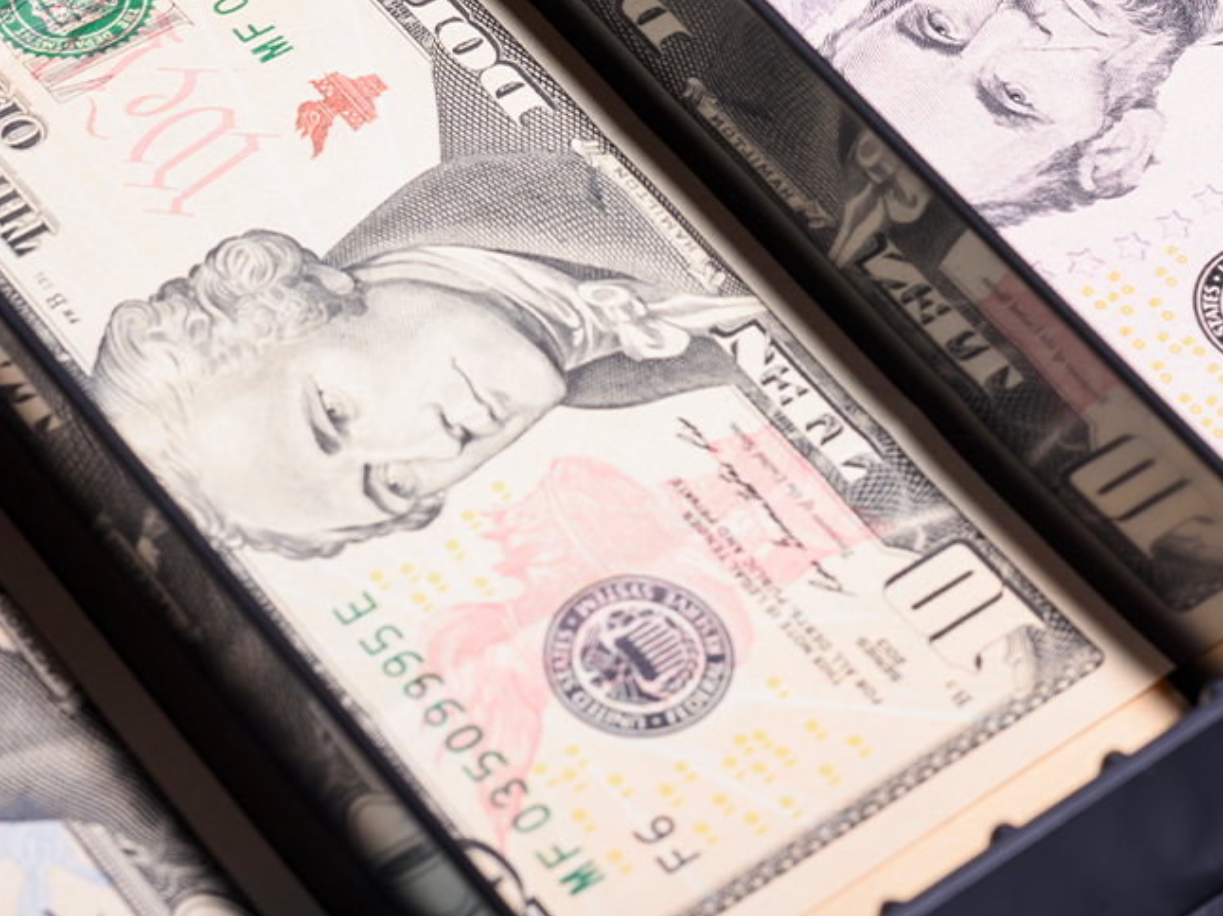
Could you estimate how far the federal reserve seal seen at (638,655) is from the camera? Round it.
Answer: The depth is 13 inches.
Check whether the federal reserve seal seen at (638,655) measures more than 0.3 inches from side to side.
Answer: Yes.
